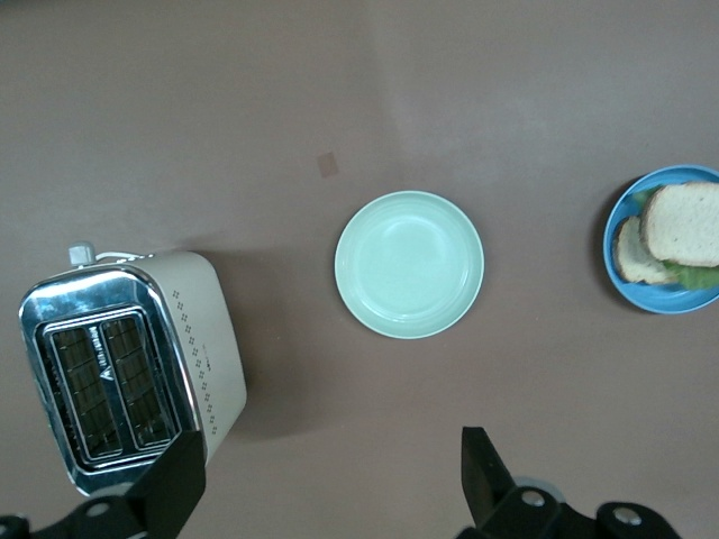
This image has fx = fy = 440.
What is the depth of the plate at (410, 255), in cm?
58.9
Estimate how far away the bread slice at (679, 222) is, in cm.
57.9
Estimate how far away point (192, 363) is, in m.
0.457
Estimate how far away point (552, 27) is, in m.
0.561
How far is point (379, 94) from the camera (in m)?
0.574
